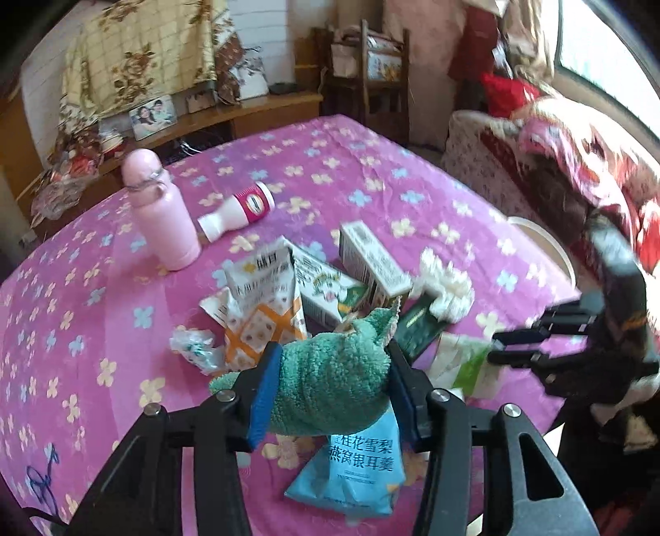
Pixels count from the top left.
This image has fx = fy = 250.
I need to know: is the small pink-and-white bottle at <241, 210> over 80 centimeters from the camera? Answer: no
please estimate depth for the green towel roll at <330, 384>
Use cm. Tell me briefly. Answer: Depth: 10.1 centimeters.
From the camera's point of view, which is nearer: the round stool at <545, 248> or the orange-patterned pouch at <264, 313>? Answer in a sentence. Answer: It's the orange-patterned pouch.
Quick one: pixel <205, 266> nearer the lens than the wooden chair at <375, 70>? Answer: yes
